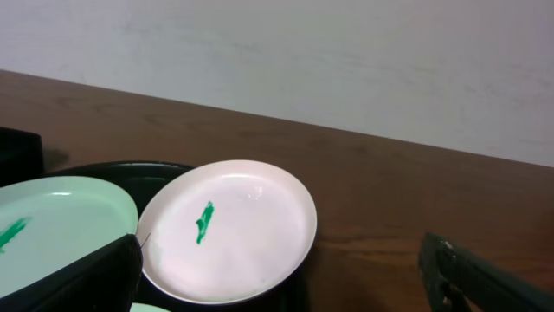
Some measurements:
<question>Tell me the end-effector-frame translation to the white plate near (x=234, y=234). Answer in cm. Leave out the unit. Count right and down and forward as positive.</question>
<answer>(-4.4, 12.8, 16.3)</answer>
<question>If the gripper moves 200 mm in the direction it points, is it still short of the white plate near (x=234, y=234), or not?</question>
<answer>Nope.</answer>
